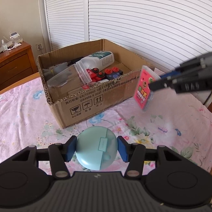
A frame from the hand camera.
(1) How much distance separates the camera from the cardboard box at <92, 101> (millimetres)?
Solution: 225 mm from the camera.
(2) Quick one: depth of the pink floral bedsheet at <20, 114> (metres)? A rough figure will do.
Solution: Looks like 0.25 m.
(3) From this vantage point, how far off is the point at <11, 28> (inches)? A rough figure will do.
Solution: Around 31 in.
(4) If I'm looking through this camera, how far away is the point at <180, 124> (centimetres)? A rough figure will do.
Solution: The camera is 25 cm from the point at <180, 124>.
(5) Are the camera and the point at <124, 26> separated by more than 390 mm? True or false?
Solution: True.
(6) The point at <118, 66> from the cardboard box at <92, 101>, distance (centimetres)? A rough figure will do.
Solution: It's about 19 cm.
